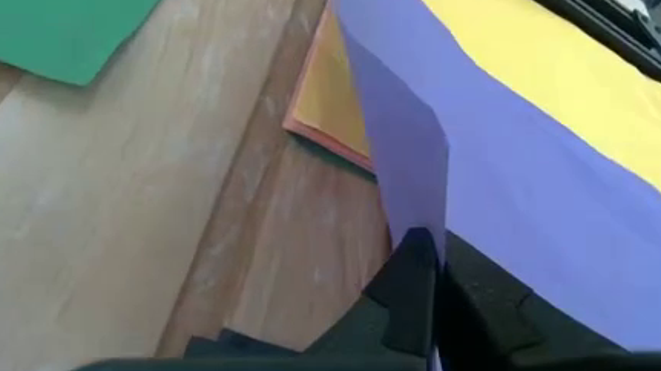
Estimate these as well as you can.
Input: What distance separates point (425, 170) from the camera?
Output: Close to 10.9 cm.
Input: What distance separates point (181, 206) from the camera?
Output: Close to 17.4 cm.
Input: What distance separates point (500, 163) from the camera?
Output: Close to 25.1 cm.
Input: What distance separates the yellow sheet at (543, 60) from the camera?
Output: Close to 33.2 cm.
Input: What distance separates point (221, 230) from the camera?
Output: Close to 17.6 cm.
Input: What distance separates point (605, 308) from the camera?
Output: Close to 23.3 cm.
